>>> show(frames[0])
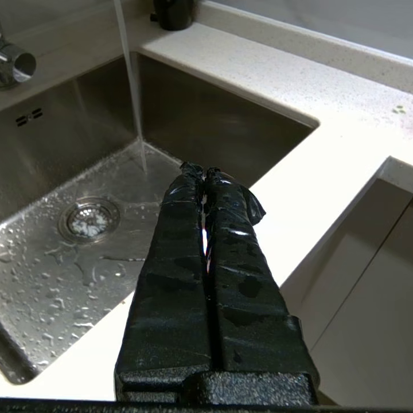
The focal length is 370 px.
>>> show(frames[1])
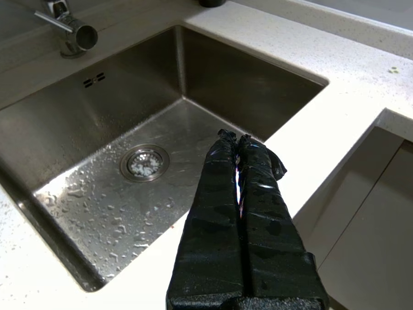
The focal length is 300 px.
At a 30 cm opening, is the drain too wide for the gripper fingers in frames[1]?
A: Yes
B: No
B: No
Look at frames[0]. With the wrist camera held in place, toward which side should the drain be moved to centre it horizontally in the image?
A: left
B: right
B: right
